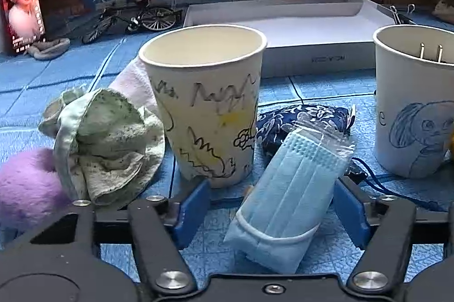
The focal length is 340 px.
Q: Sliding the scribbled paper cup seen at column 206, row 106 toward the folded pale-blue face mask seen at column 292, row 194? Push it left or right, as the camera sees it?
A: Right
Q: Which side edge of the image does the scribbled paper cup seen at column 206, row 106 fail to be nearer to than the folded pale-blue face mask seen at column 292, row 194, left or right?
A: Right
